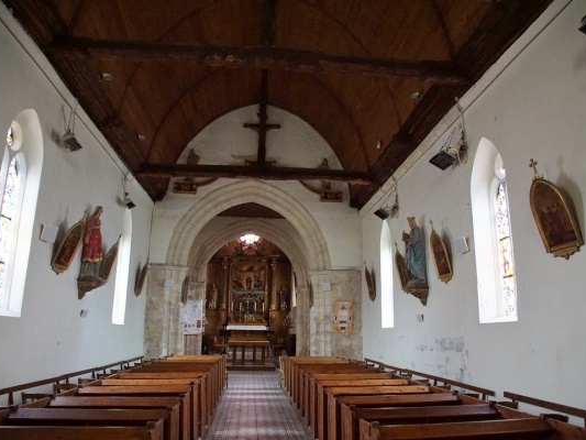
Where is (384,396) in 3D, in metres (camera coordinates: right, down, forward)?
(0.88, 1.71, 4.81)

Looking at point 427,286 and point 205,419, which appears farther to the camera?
point 427,286

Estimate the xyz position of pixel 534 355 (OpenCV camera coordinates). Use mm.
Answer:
(2508, 1408, 5129)

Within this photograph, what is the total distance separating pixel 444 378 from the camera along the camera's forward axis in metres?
7.22

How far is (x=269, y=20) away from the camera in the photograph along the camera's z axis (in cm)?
807

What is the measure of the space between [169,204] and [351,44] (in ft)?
21.7

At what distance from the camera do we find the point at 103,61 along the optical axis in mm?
7515

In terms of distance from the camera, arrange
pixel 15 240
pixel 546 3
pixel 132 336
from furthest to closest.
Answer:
pixel 132 336, pixel 15 240, pixel 546 3

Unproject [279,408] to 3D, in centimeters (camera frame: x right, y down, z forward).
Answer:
(-23, 332, 874)

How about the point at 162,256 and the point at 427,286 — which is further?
the point at 162,256

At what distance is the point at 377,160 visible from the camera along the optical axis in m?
10.4

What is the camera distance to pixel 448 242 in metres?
7.40

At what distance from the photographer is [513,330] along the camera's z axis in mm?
5563

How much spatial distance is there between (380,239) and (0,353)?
782 cm

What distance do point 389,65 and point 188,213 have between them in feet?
26.0

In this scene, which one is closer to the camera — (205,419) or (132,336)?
(205,419)

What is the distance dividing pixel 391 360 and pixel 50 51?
316 inches

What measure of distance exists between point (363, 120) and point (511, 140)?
5.29m

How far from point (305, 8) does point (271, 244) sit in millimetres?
17975

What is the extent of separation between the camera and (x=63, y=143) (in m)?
7.02

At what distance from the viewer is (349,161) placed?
12.8 metres

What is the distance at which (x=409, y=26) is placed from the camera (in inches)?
292

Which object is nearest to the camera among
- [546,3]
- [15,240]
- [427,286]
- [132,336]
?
[546,3]
